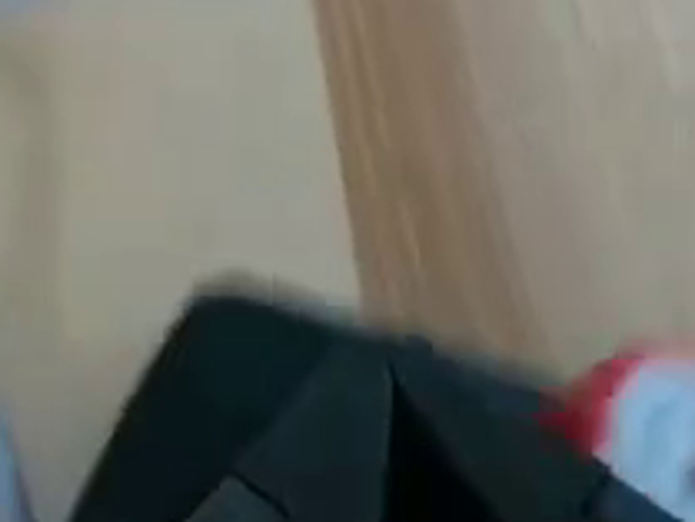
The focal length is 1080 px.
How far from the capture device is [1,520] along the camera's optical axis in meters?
0.153

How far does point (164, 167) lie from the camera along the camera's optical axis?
17.4 cm

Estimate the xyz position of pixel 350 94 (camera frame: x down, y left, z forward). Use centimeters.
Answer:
(-2.8, 0.0, 18.3)

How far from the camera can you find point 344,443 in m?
0.080

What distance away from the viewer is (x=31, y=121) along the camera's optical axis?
173 millimetres

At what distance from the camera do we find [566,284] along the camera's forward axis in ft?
0.583

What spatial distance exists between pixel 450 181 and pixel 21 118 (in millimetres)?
71

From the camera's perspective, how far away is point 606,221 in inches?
7.19

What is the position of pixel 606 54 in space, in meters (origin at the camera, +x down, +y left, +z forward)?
(-0.037, -0.046, 0.193)

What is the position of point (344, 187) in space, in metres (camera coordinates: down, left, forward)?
(-0.012, 0.001, 0.177)

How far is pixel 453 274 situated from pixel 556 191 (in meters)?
0.024

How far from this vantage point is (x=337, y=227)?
0.175 meters

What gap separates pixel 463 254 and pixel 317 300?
0.026 metres

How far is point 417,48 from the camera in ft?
0.616

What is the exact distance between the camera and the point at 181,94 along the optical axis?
178mm
